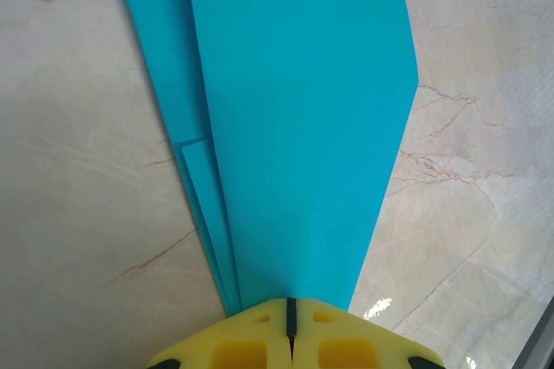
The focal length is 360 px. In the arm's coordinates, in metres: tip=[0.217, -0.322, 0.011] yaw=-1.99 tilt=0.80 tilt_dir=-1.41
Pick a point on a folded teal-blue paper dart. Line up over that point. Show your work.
Folded teal-blue paper dart: at (294, 127)
Where the gripper would land: (282, 314)
Error right in the image ≈ 0.002 m
Error up in the image ≈ 0.049 m
Image right, in the arm's axes = (cos(yaw), sin(yaw)) = (cos(-1.99), sin(-1.99)) = (-0.407, -0.913)
Image up, in the arm's axes = (-sin(yaw), cos(yaw)) = (0.913, -0.407)
Move = error right × image right + error up × image up = 0.002 × (-0.407, -0.913) + 0.049 × (0.913, -0.407) = (0.044, -0.022) m
Target = tip + move = (0.217, -0.322) + (0.044, -0.022) = (0.261, -0.344) m
Length of the move = √(0.044² + (-0.022)²) = 0.049 m
Lined up already (within 0.02 m)? 0.049 ≥ 0.02, so no
